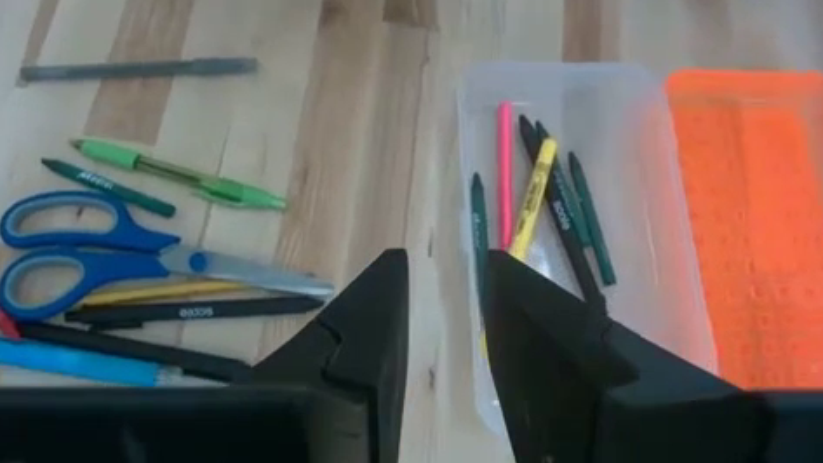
1. In terms of the image's left and right, which way does the scissors located at x=148, y=254 go to reach the black pen located at x=561, y=206?
right
2. After a forward step of 80 millimetres, would the gripper's fingertips sit beyond the scissors located at x=148, y=254? Reply YES or NO.
NO
3. Would a 100 millimetres advance of the gripper push its fingertips past the spot where they're even with the black pen located at x=561, y=206? Reply YES or NO.
NO
